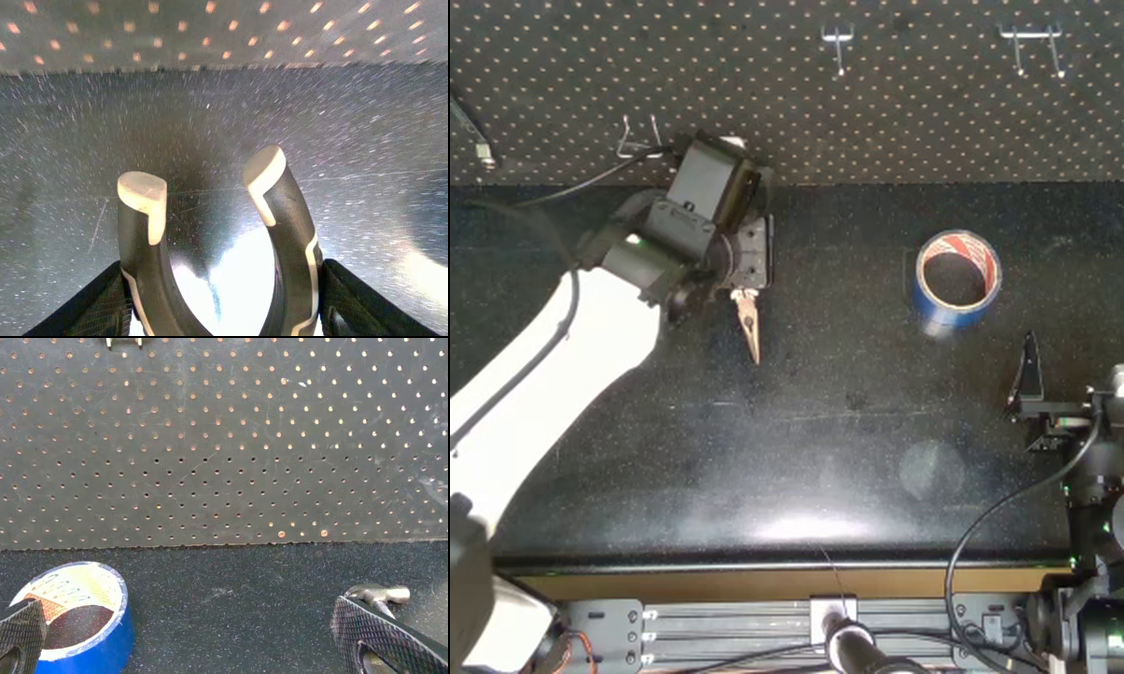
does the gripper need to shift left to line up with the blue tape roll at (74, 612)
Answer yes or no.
yes
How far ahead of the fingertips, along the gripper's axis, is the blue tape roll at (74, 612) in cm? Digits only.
12.8
